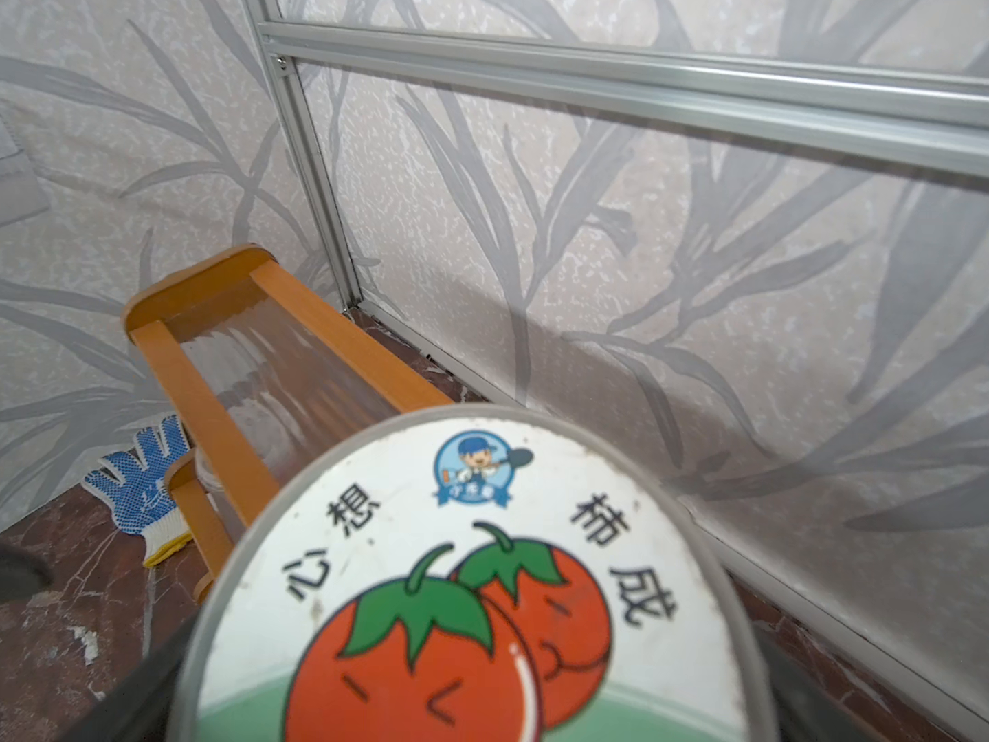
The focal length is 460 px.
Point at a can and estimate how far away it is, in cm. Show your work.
Pixel: (474, 582)
Opposite edges: (222, 573), (724, 573)
Span in the image = 724 − 222 = 502 px
True span ≈ 8.1 cm
Distance from the camera = focal length × true span / span in the image = 460 × 8.1 / 502 = 7.4 cm
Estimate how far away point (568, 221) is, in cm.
42.8
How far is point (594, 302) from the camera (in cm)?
45.4
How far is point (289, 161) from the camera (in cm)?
69.7
